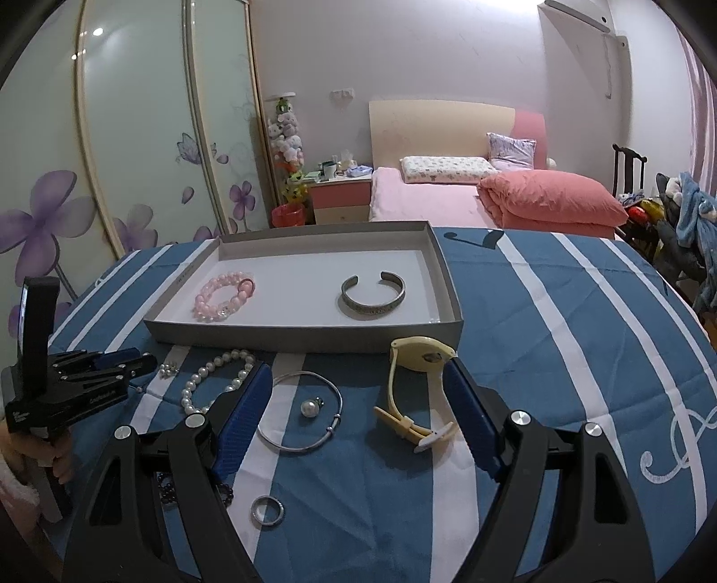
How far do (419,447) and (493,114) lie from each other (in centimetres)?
234.0

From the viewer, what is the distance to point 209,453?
0.199ft

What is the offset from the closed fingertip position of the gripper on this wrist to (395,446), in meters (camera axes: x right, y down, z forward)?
(0.024, 0.067, 0.033)

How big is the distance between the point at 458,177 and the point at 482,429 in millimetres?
1817

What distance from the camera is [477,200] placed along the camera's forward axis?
4.528ft

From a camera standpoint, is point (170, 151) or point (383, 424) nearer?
point (383, 424)

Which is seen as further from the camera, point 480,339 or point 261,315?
point 261,315

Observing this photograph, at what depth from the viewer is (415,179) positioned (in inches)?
65.12

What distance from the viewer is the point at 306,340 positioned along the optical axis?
8.83 inches

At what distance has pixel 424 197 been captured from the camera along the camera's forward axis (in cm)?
143.9

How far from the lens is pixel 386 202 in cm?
142.5

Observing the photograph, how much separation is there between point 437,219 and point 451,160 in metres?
0.88

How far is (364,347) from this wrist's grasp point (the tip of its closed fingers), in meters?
0.10

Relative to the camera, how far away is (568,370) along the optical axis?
183mm

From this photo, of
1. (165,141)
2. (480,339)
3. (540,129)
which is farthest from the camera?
(540,129)

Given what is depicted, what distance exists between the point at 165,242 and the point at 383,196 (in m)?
1.19

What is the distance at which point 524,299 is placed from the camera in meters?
0.27

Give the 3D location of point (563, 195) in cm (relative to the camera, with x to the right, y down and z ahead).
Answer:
(88.4, -41.2, 89.6)

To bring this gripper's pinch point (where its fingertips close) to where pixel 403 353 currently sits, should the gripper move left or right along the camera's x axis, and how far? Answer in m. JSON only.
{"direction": "right", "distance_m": 0.032}

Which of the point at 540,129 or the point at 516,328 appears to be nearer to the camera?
the point at 516,328

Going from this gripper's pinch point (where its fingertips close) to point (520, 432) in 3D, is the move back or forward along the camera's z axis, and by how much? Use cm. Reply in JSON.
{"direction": "back", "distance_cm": 6.7}

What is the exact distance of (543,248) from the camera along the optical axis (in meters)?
0.35

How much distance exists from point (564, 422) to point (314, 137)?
233.2cm

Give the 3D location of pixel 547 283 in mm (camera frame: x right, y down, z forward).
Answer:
(236, -10, 287)

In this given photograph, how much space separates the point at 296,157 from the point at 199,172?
84.3 cm

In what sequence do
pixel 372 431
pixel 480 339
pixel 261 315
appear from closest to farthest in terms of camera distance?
pixel 372 431 < pixel 480 339 < pixel 261 315

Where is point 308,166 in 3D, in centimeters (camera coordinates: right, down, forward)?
(-41.7, -104.5, 212.8)
